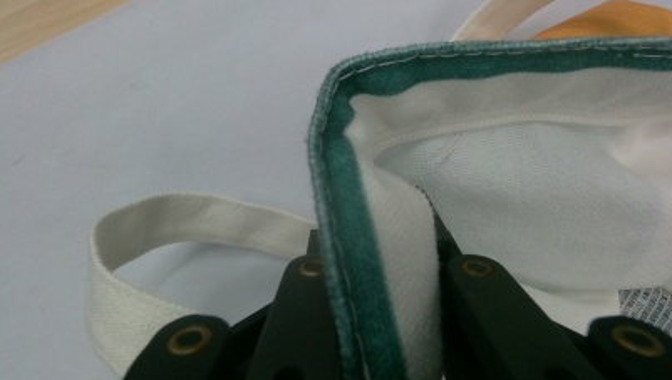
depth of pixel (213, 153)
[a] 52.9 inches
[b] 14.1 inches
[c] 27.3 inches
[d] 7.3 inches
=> [d]
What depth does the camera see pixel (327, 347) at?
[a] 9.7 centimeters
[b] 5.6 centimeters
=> [b]
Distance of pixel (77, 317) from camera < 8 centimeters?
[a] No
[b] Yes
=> [a]
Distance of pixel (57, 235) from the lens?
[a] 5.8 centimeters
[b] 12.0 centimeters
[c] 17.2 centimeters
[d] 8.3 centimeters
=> [c]
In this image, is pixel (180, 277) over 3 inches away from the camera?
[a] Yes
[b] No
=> [a]
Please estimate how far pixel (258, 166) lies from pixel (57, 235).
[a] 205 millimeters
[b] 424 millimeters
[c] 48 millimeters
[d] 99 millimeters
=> [d]
